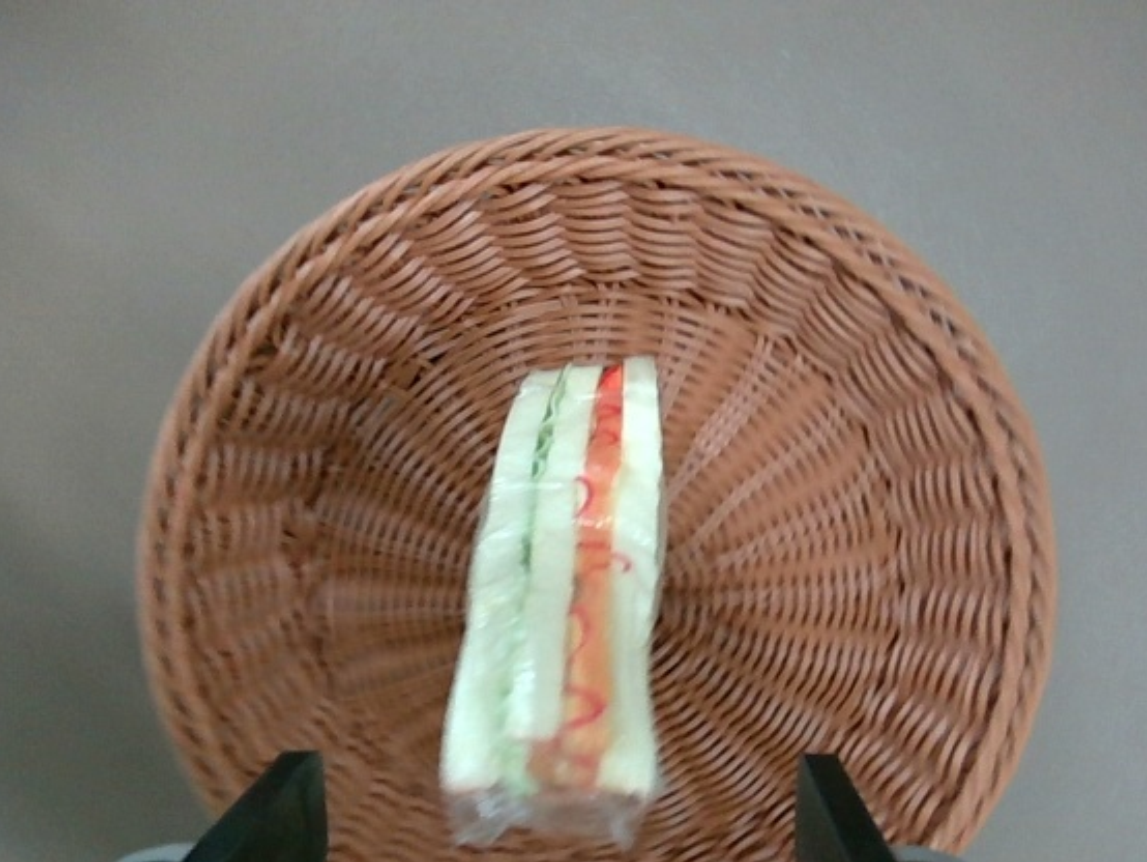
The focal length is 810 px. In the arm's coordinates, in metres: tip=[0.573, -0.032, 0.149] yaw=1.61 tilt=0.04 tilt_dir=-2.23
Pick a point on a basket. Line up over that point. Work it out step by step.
Basket: at (858, 595)
Spot straight below the gripper: (575, 725)
Gap right in the image ~ 0.094 m
Gap up in the image ~ 0.000 m
Image right, in the arm's axes = (cos(yaw), sin(yaw)) = (cos(1.61), sin(1.61)) = (-0.039, 0.999)
Image up, in the arm's axes = (-sin(yaw), cos(yaw)) = (-0.999, -0.039)
Move = gap right * image right + gap up * image up = 0.094 * (-0.039, 0.999) + 0.000 * (-0.999, -0.039) = (-0.004, 0.094) m
New position = tip + move = (0.573, -0.032) + (-0.004, 0.094) = (0.569, 0.062) m
Length of the move = sqrt((-0.004)**2 + 0.094**2) = 0.094 m
Lined up already (within 0.02 m)? 0.094 >= 0.02, so no
